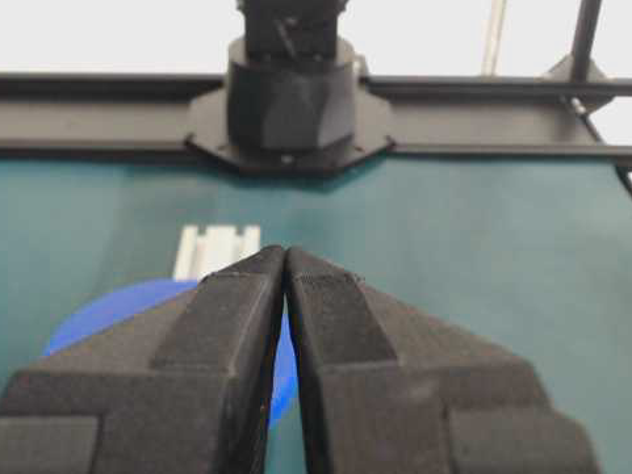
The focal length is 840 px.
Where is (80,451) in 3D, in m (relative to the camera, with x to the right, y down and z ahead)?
(-0.022, 0.020, 0.078)

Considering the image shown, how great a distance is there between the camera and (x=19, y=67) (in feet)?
3.701

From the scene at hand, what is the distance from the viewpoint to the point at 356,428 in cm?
8.1

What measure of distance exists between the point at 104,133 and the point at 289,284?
77.0 cm

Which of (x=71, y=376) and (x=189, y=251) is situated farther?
(x=189, y=251)

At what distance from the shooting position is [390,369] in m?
0.096

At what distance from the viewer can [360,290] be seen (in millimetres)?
130

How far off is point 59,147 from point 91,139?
0.045 meters

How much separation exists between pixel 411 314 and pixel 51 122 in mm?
845

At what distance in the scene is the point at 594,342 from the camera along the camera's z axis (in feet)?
2.009

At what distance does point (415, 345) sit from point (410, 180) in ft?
2.330

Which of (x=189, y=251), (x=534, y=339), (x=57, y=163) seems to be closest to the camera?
(x=534, y=339)

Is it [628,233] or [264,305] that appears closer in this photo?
[264,305]

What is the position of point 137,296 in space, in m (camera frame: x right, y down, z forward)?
(-0.122, 0.040, 0.571)

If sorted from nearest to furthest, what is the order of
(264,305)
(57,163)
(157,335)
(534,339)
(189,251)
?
(157,335) → (264,305) → (534,339) → (189,251) → (57,163)

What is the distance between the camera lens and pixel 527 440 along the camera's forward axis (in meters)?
0.078

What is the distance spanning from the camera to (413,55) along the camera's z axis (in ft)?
3.744

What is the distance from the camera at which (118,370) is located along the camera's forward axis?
0.093 metres

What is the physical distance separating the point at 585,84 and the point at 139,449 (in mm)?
993

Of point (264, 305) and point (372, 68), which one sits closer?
point (264, 305)

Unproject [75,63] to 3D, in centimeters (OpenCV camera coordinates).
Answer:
(-32.7, -23.6, 113.0)

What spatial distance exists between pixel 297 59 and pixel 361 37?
0.362 m

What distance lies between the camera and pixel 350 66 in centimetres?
80.5
